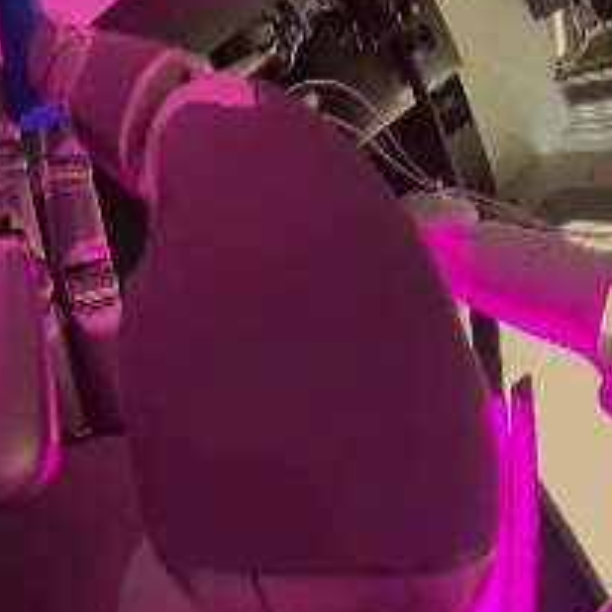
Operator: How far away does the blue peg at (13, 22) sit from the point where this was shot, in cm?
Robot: It's roughly 7.7 cm from the lens.
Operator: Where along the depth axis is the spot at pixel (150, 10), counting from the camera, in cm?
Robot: The depth is 22.8 cm.
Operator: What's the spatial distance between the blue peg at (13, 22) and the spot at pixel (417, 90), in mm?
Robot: I get 602 mm.
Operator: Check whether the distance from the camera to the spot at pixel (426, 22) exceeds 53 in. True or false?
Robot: False.
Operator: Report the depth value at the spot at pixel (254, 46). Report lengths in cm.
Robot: Maybe 140.7 cm.
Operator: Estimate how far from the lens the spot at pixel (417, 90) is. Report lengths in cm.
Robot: Estimated at 58.5 cm.
